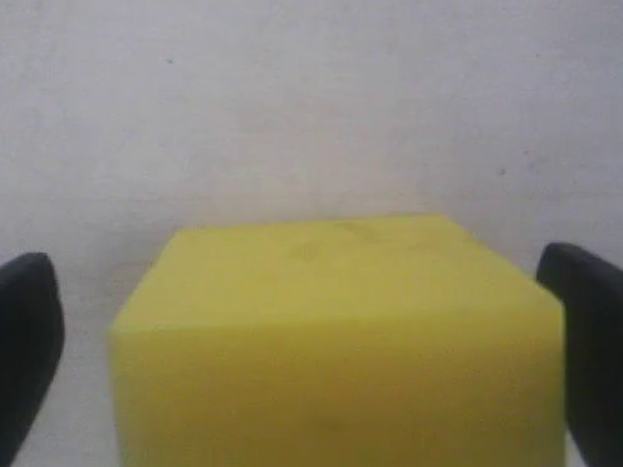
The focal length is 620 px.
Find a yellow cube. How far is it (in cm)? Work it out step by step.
Location: (369, 363)
Edge pixels: (112, 362), (562, 362)
Apparent span = 562 - 112 = 450 px
Physical span ~ 5.3 cm
Depth = focal length * physical span / apparent span = 620 * 5.3 / 450 = 7.3 cm
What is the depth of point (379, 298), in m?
0.08
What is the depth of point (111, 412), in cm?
13.3
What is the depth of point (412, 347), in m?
0.07
